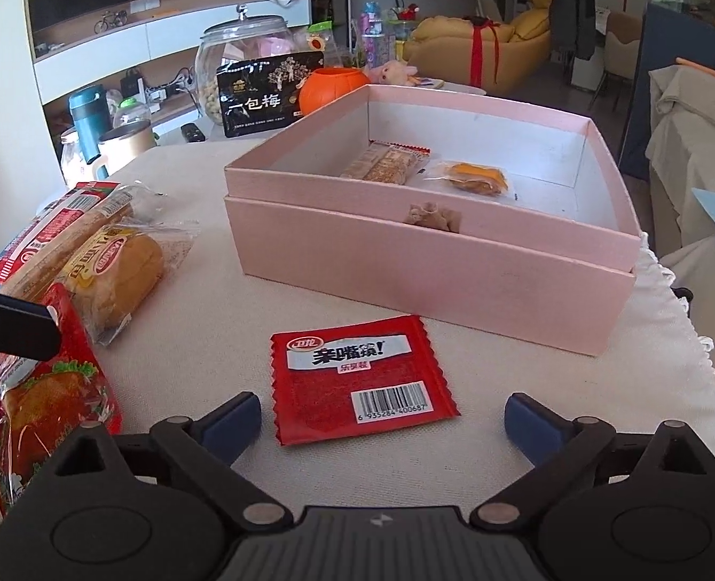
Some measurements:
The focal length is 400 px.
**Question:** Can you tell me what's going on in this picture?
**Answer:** A gripper is poised over a cloth-covered table with a red snack packet between its fingers, an open pink box behind it, and more packaged snacks to the left, with a living area in the background.

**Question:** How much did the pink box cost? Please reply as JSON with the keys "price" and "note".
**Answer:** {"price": null, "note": "The price can't be told from the photo."}

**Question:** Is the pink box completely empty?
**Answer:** No, it has snacks in it.

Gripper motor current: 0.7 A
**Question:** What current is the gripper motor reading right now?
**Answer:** The gripper motor current reads 0.7 A.

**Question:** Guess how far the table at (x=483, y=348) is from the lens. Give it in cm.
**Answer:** Somewhere near 17.9 centimetres.

